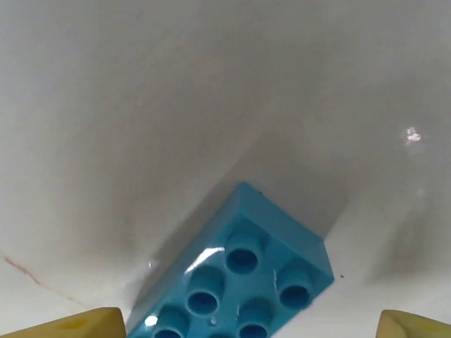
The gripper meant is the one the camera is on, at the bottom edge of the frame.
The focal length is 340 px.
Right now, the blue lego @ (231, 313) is 8 mm from the gripper tips.
